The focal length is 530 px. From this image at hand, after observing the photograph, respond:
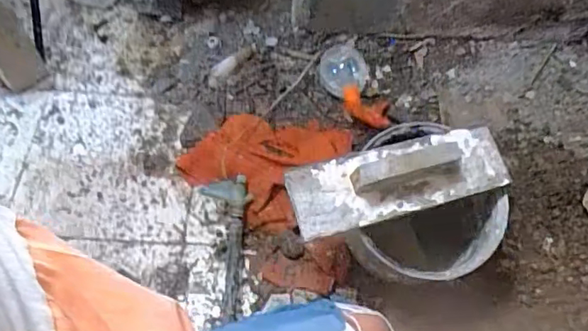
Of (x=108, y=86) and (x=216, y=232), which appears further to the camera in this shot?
(x=108, y=86)

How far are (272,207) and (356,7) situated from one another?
0.466 metres

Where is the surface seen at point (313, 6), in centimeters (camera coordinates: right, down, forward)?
(4.0, -32.8, 110.1)

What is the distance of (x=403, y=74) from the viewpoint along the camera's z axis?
1.095 m

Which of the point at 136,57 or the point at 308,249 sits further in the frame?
the point at 136,57

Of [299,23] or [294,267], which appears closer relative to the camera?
[294,267]

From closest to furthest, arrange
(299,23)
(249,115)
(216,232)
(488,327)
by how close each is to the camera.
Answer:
(488,327) < (216,232) < (249,115) < (299,23)

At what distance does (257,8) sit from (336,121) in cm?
37.1

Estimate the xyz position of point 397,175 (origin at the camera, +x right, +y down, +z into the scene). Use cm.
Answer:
(14.0, 1.3, 71.4)

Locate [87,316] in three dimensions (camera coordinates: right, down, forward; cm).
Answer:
(-11.3, 8.3, 29.7)

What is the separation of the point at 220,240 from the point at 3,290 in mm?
658

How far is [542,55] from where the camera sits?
1112mm

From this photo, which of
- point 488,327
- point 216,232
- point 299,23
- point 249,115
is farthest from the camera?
point 299,23

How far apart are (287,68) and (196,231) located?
39.7cm

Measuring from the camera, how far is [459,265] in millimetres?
737

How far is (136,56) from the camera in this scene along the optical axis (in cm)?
109.6

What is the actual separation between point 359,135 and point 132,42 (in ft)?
1.703

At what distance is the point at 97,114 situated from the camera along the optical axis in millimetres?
1030

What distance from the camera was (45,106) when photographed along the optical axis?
103.0 centimetres

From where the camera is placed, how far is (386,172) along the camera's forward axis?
27.72 inches

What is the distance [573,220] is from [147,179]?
0.754 metres

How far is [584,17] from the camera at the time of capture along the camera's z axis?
1.069 meters

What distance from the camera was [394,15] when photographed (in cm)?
109.0
